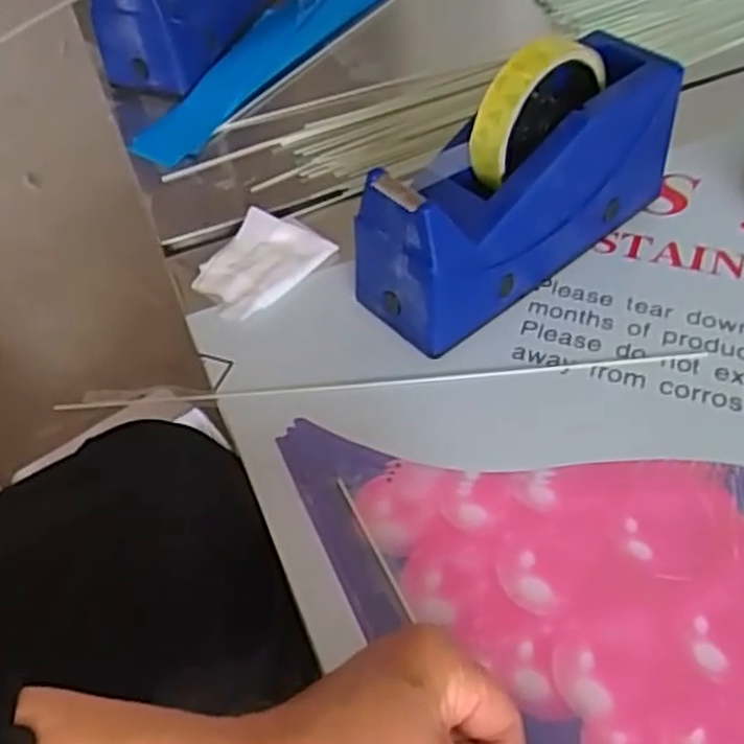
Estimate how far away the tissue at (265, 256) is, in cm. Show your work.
Opposite edges: (304, 225), (221, 315)
True span: about 7.7 cm
Span in pixels = sqrt((304 - 221)^2 + (315 - 225)^2) = 122 px
Focal length: about 800 px
Distance from the camera = focal length * true span / span in pixels = 800 * 7.7 / 122 = 50.5 cm
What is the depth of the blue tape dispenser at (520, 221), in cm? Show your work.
Opposite edges: (357, 300), (683, 70)
True span: about 22.6 cm
Span in pixels = sqrt((683 - 357)^2 + (300 - 70)^2) = 399 px
Distance from the camera = focal length * true span / span in pixels = 800 * 22.6 / 399 = 45.3 cm
